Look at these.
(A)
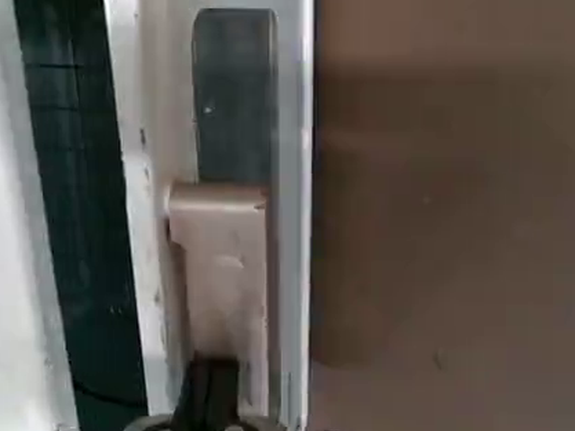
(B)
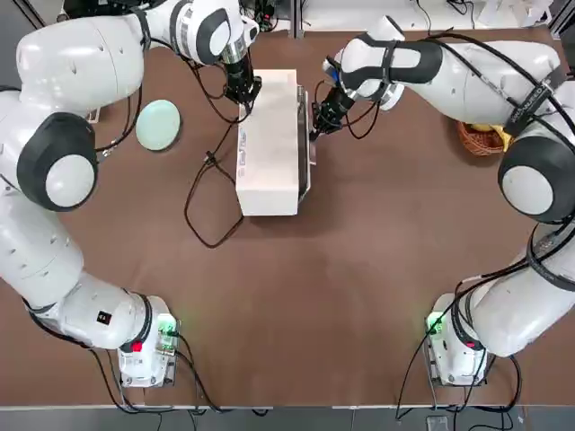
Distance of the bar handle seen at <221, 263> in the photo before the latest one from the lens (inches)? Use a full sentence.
The bar handle seen at <221, 263> in the photo before the latest one sits 5.6 inches from the camera.
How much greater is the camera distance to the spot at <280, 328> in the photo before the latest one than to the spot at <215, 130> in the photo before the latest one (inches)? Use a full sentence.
The spot at <280, 328> in the photo before the latest one sits deeper in the scene than the spot at <215, 130> in the photo before the latest one, by 2.0 inches.
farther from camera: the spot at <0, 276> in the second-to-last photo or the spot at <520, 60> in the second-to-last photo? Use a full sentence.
Comparing the spot at <0, 276> in the second-to-last photo with the spot at <520, 60> in the second-to-last photo, the object at greater depth is the spot at <520, 60> in the second-to-last photo.
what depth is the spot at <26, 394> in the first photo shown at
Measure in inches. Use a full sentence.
Relative to the camera, the spot at <26, 394> in the first photo shown sits at a depth of 6.9 inches.
